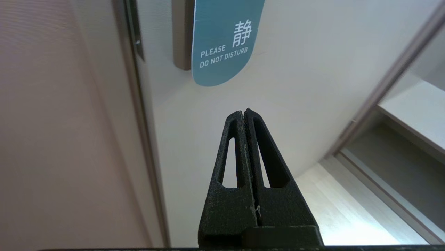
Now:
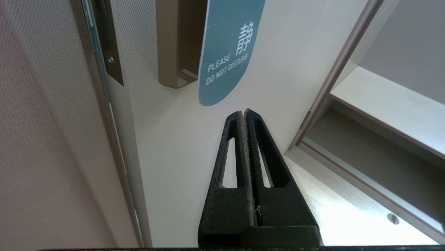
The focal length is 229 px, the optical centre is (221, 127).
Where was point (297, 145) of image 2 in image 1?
[334, 155]
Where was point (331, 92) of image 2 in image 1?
[380, 104]
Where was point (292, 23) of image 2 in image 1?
[320, 25]
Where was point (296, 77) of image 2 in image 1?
[330, 81]
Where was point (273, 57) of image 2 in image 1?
[297, 56]
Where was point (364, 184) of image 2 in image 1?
[405, 212]
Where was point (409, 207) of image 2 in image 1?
out of view
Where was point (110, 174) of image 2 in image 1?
[134, 135]
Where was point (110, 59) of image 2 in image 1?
[138, 41]
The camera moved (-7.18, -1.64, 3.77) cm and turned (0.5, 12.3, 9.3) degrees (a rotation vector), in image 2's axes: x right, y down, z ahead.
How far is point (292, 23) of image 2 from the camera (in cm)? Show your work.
Same point in image 1: (320, 25)
Lens distortion: small
With the camera's turn undone = (320, 25) rotated by (-0.5, -12.3, -9.3) degrees = (250, 23)
Disparity in x = 250 - 292 = -42 px
Pixels from centre = 250 - 221 = 29 px
Depth = (focal length * move right - pixels from centre * move ahead) / disparity = (229 * (-7.18) - 29 * 3.77) / (-42) = (-1644.22 - 109.33) / (-42) = -1753.55 / (-42) = 41.8 cm
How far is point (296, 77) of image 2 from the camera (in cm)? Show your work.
Same point in image 1: (330, 81)
Lens distortion: small
With the camera's turn undone = (330, 81) rotated by (-0.5, -12.3, -9.3) degrees = (267, 74)
Disparity in x = 267 - 296 = -29 px
Pixels from centre = 267 - 221 = 46 px
Depth = (focal length * move right - pixels from centre * move ahead) / disparity = (229 * (-7.18) - 46 * 3.77) / (-29) = (-1644.22 - 173.42) / (-29) = -1817.64 / (-29) = 62.7 cm
